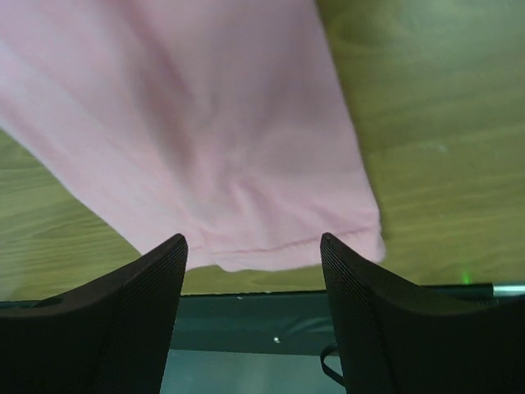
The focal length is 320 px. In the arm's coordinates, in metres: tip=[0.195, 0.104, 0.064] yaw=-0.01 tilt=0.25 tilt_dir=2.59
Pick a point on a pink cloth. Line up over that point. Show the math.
Pink cloth: pixel (190, 118)
Going straight down, the gripper lands at: (272, 171)
Gap right in the picture ≈ -0.045 m
Gap up in the picture ≈ 0.031 m
Picture right, in the arm's axes = (cos(yaw), sin(yaw)) = (cos(-0.01), sin(-0.01)) = (1.000, -0.010)
Picture up, in the arm's axes = (-sin(yaw), cos(yaw)) = (0.010, 1.000)
Move = gap right × picture right + gap up × picture up = -0.045 × (1.000, -0.010) + 0.031 × (0.010, 1.000) = (-0.045, 0.031) m
Goal = tip + move = (0.195, 0.104) + (-0.045, 0.031) = (0.150, 0.135) m
Distance to move = √((-0.045)² + 0.031²) = 0.055 m
Lined up to begin with (within 0.02 m)? 0.055 ≥ 0.02, so no
